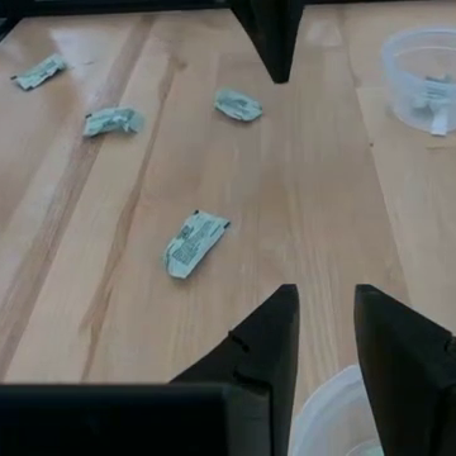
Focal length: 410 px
### If the end effector travels 0.1 m straight along where it's pointed, does it stop short of the small creased paper packet at (202, 232)?
Yep.

### Which side of the fingers is the small creased paper packet at (202, 232) on, and how far over, in metres?
Should be 0.068 m to the left.

